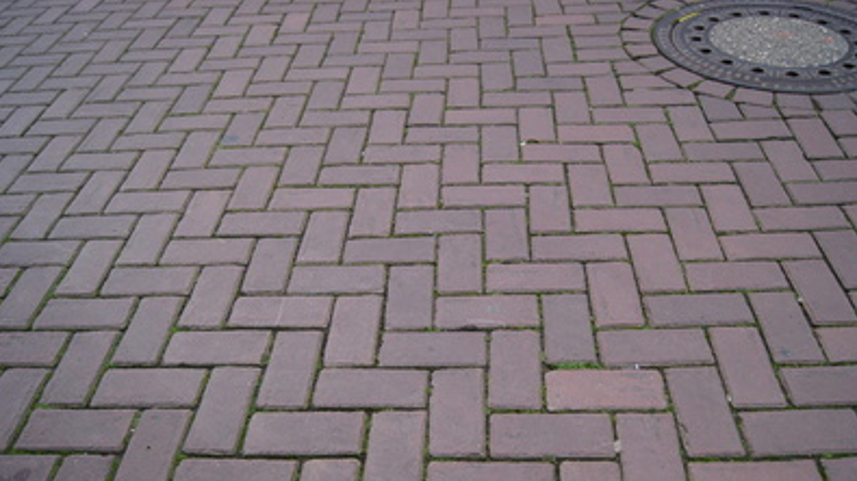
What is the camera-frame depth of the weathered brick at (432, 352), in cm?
141.6
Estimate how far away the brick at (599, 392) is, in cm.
133.1
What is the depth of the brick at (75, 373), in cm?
141.1
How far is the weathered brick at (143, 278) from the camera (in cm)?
160.4
